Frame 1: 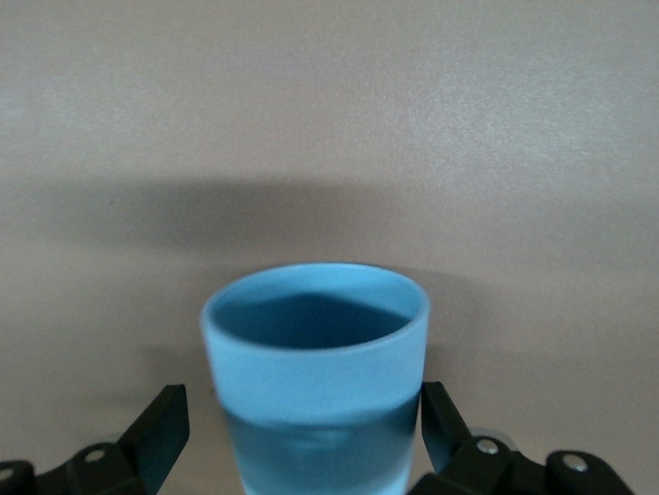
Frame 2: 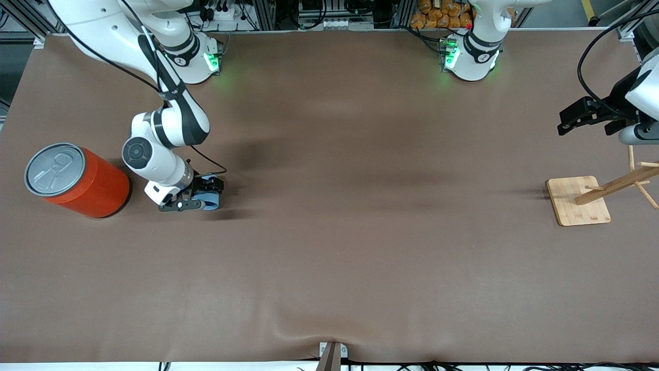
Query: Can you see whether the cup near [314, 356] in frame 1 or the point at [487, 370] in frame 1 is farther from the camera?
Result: That would be the point at [487, 370] in frame 1.
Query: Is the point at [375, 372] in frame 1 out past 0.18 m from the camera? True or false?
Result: False
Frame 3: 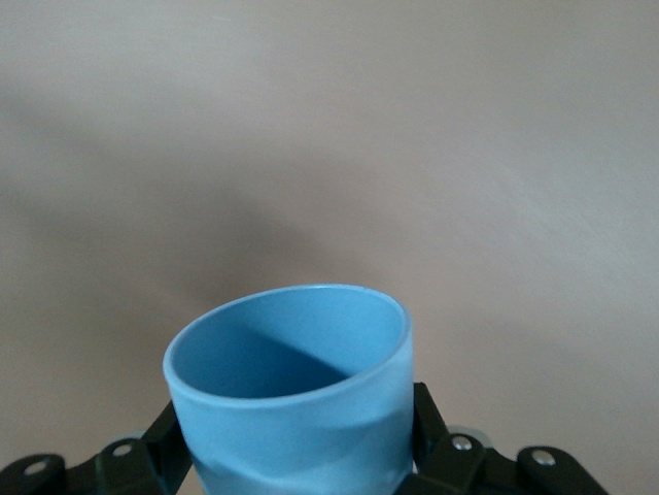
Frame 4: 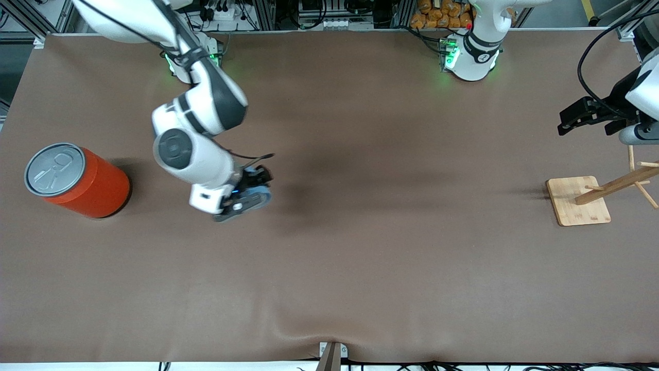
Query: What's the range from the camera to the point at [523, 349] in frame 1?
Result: 0.173 m from the camera.
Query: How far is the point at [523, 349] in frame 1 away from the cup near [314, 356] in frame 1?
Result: I get 0.109 m.
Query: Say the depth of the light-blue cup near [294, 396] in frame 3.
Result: Somewhere near 0.101 m.
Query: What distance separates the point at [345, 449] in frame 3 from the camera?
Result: 0.107 m or so.
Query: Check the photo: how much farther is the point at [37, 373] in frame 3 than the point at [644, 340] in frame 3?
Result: By about 0.107 m.
